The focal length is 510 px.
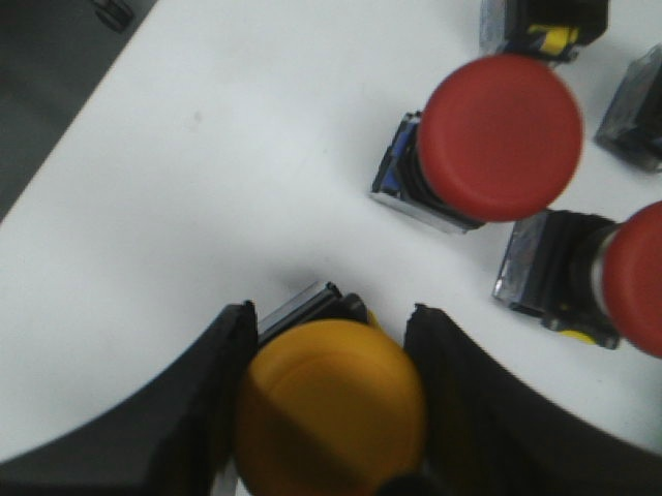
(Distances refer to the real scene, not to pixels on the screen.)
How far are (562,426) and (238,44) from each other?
164mm

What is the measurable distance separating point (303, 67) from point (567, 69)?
0.330 ft

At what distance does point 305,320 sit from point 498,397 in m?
0.069

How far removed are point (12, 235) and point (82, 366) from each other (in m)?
0.053

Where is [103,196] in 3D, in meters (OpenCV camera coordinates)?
(-0.082, -0.010, 0.183)

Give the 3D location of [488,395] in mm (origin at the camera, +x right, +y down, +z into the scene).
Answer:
(25, 28, 83)

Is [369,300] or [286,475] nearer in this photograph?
[286,475]

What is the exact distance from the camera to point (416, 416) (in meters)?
0.102

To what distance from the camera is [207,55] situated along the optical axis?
0.615 feet

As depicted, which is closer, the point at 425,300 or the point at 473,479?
the point at 473,479

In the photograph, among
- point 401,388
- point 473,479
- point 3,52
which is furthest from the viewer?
point 3,52

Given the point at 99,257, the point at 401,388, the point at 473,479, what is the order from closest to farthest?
1. the point at 473,479
2. the point at 401,388
3. the point at 99,257

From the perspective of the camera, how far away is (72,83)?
35.66 inches

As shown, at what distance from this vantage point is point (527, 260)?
170mm

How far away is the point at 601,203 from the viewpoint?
7.63 inches

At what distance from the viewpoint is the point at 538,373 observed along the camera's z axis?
0.190m

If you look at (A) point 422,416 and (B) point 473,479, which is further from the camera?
(A) point 422,416

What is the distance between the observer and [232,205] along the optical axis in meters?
0.186

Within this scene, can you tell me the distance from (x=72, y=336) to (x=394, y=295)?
4.56 inches

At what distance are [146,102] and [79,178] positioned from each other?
3.6cm

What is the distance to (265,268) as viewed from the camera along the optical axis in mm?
186

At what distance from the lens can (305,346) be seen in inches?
4.09

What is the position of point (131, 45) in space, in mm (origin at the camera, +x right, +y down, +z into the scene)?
(-73, -65, 186)
